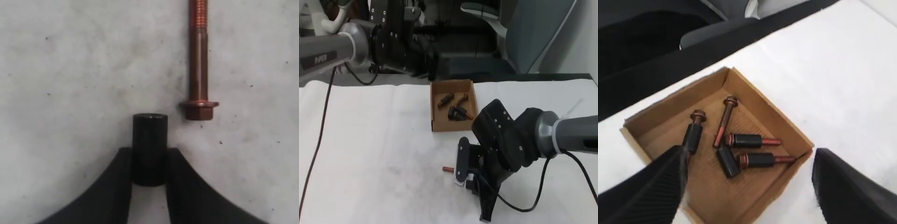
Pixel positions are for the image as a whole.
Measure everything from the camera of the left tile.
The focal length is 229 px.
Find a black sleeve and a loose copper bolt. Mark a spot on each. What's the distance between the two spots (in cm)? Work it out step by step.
Black sleeve: pixel (150, 140), depth ≈ 10.8 cm
Loose copper bolt: pixel (198, 60), depth ≈ 12.1 cm
Difference in the image plane ≈ 4.7 cm
Depth difference = 12.1 − 10.8 = 1.3 cm
Total distance = √(difference in the image plane² + depth difference²) = √(4.7² + 1.3²) = 4.9 cm
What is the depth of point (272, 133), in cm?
15.1
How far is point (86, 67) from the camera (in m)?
0.119
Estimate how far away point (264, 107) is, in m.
0.148
